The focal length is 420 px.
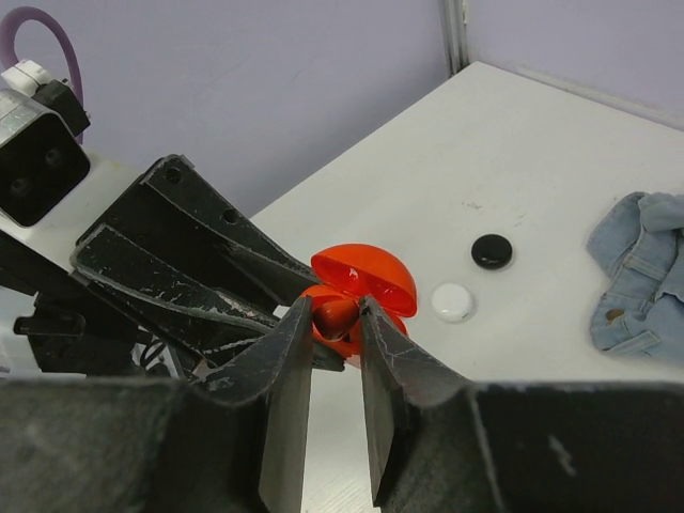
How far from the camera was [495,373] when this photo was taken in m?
0.444

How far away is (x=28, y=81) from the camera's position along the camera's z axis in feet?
0.570

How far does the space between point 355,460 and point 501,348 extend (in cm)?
19.8

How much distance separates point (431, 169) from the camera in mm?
658

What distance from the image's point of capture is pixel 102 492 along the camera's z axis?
29mm

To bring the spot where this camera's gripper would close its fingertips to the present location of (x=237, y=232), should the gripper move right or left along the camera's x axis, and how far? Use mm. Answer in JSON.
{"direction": "left", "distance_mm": 47}

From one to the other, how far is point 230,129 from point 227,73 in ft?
0.287

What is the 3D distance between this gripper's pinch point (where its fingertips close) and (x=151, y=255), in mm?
89

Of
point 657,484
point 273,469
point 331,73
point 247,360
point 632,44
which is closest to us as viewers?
point 657,484

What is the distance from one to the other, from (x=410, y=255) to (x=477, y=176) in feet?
0.546

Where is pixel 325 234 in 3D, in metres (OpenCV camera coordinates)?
(-0.025, -0.036, 0.644)

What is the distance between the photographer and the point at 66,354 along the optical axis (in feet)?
0.936

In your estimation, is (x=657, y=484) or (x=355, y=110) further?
(x=355, y=110)

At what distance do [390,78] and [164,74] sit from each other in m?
0.403

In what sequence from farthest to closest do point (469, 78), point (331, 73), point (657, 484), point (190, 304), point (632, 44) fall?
point (469, 78) → point (331, 73) → point (632, 44) → point (190, 304) → point (657, 484)

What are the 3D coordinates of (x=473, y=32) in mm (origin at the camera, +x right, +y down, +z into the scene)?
(245, -418, 767)

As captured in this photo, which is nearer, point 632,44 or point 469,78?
point 632,44

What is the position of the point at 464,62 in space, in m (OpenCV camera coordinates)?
(0.242, -0.386, 0.819)

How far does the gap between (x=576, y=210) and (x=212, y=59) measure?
1.786 feet

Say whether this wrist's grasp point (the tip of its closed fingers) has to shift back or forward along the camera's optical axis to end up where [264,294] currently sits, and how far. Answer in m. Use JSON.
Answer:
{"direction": "forward", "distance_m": 0.085}

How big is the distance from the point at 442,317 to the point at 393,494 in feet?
1.435

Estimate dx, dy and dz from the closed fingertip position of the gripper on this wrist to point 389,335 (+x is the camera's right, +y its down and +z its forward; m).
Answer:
(0.014, 0.002, -0.045)

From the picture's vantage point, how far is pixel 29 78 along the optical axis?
175 mm

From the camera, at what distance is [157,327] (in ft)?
0.672

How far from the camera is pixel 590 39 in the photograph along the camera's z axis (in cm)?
59.1

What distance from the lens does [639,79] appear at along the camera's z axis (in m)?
0.568
